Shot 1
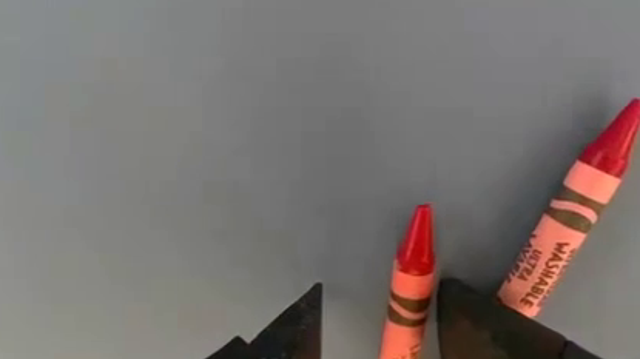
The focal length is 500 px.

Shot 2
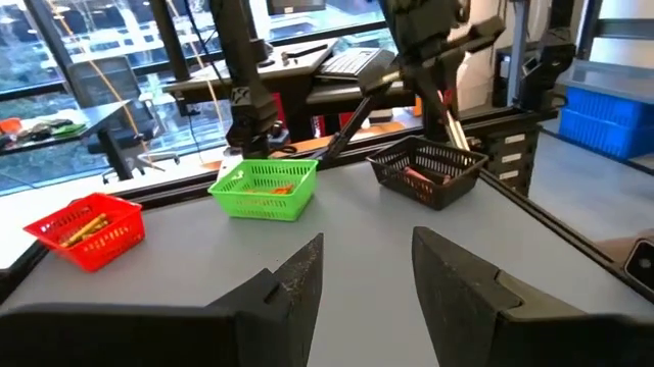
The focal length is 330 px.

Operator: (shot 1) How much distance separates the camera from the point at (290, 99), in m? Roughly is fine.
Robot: 0.10 meters
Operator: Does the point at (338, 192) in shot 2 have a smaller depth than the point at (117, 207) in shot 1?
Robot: no
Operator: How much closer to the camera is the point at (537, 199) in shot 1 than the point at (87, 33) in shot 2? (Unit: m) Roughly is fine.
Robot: 2.53 meters
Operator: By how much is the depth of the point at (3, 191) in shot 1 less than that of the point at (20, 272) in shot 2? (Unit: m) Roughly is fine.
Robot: 0.38 meters
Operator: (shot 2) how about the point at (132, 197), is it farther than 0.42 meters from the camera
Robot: yes
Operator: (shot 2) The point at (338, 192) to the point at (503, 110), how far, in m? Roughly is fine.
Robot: 0.44 meters
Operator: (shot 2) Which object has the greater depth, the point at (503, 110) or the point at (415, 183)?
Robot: the point at (503, 110)
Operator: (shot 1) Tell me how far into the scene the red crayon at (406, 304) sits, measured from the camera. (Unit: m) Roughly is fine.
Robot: 0.10 meters
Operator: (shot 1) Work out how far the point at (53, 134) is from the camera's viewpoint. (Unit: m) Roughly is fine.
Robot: 0.10 meters
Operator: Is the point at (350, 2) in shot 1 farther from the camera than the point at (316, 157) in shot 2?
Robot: no
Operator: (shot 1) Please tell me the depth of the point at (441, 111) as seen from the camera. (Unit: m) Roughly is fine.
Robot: 0.09 meters
